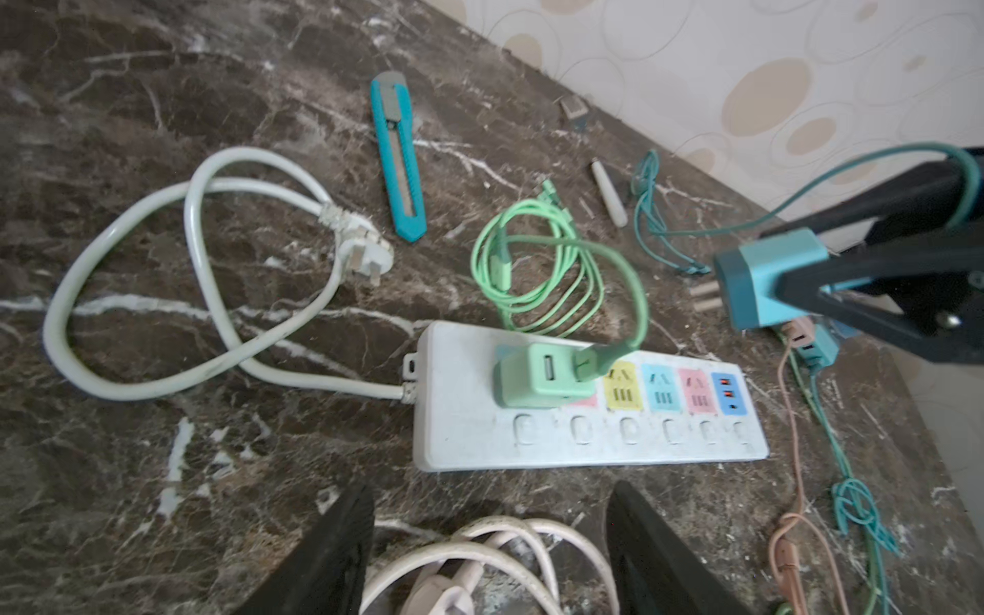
[request] Measured horizontally, which is nearer the right border of the photo: the teal plug at [767, 283] or the green charger at [536, 372]?
[reply] The teal plug
[request] Which is horizontally closer to the image's right edge, the teal plug at [767, 283] or the green charger at [536, 372]?
[reply] The teal plug
